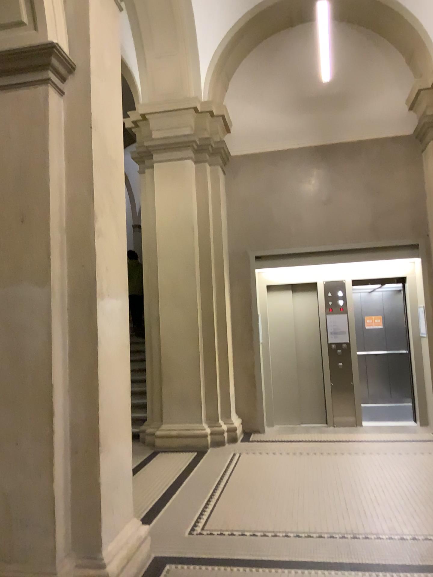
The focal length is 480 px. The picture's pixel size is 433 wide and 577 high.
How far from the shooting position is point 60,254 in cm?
279

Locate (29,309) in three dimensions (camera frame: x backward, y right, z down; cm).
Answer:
(-274, -107, 15)

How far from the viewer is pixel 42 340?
106 inches

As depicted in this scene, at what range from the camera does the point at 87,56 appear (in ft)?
10.1

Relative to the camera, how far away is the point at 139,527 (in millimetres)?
3328

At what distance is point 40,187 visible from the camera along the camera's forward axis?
2820 mm

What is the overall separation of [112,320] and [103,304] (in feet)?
0.54

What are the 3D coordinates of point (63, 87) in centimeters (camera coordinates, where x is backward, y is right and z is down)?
(-287, -91, -116)

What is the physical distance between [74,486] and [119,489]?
34 cm

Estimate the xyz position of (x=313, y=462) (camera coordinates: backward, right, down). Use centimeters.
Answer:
(-499, 102, 187)

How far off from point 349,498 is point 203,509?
126 cm

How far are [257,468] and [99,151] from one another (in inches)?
140

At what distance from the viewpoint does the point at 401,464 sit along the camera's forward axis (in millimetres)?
4680

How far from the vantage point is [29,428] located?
2.67 metres

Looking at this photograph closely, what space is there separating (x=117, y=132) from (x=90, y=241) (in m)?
0.94

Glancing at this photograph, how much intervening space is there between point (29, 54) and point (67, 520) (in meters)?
2.73

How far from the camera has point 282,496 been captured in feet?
13.9

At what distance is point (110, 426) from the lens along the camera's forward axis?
301 cm
